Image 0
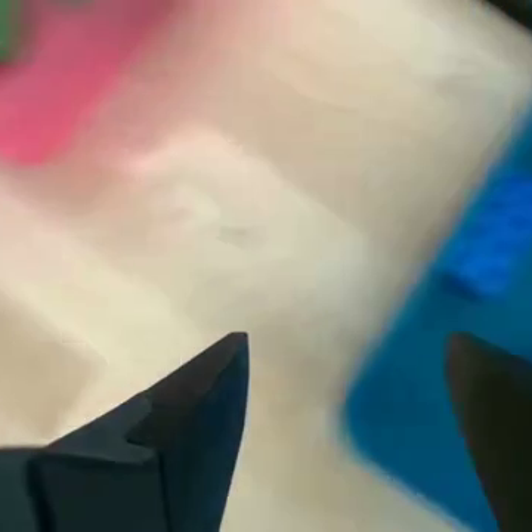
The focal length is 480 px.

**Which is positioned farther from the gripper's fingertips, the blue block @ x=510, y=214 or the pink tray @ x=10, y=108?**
pink tray

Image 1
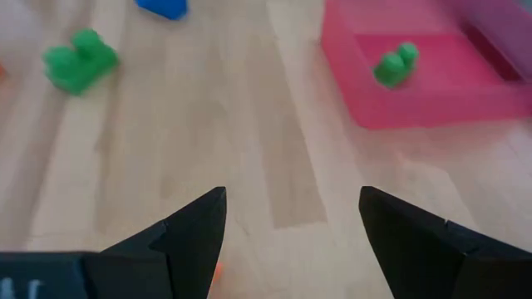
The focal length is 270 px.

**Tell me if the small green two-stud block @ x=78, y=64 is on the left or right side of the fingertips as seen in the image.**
left

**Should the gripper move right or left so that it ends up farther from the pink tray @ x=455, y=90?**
left

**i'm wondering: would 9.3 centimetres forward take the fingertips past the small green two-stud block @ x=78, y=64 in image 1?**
no

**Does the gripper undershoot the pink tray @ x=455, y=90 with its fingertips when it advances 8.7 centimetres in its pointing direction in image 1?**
yes

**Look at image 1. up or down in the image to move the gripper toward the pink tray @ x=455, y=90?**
up

